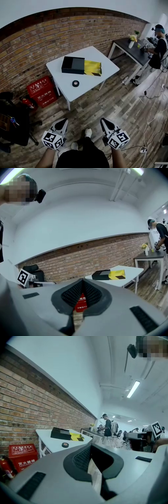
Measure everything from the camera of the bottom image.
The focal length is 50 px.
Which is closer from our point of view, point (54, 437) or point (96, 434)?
point (54, 437)

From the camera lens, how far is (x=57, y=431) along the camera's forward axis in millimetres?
594

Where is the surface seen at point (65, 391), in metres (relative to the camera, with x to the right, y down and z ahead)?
(-0.306, -0.469, 0.730)

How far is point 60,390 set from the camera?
0.730 m

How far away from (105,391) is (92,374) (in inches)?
69.80

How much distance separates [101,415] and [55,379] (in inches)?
133.43

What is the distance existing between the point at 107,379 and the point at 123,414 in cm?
235.9

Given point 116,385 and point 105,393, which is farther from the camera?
point 105,393

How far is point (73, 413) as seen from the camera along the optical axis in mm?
1214

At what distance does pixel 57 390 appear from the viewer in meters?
0.680

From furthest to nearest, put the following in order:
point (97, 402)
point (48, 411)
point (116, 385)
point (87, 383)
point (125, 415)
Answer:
1. point (125, 415)
2. point (97, 402)
3. point (116, 385)
4. point (87, 383)
5. point (48, 411)

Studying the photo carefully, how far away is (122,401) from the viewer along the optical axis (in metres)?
2.693

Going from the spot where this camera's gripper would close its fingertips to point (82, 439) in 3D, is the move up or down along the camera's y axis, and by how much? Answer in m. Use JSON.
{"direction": "down", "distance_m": 0.243}

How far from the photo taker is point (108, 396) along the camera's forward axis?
296.5 centimetres

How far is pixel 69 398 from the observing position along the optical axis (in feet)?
3.116

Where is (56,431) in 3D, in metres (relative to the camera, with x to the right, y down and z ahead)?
(-0.346, 0.142, 0.572)

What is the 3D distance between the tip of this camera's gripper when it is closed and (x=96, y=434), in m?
1.541

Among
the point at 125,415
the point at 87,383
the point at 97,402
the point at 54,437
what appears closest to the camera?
the point at 54,437

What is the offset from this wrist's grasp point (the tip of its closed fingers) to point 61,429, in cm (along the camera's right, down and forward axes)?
(-37.7, 9.3, 64.5)

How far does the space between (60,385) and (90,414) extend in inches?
70.40

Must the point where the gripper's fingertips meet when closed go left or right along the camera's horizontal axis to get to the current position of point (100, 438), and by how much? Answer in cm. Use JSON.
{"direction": "right", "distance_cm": 48.5}

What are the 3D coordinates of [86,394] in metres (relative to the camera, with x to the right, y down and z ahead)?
(0.053, -0.679, 1.218)

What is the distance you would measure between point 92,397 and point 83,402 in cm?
57.6

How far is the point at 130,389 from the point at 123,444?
4060mm

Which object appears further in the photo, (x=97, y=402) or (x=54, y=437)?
(x=97, y=402)

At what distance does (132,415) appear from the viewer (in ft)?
7.787

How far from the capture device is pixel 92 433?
5.223 ft
